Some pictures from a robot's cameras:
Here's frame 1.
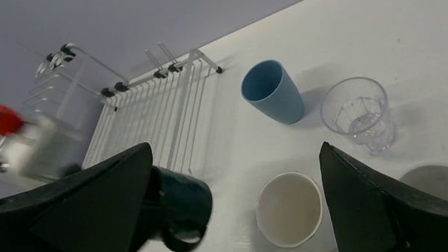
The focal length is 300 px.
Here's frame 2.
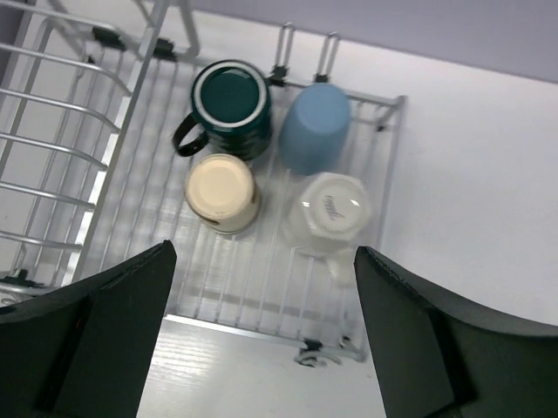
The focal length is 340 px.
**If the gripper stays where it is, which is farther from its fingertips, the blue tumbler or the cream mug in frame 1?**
the blue tumbler

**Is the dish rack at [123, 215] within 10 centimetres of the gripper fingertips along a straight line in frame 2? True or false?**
false

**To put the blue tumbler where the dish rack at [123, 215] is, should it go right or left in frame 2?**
left

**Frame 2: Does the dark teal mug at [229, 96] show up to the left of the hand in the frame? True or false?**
true

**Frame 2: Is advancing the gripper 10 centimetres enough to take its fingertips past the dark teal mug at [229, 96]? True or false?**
false

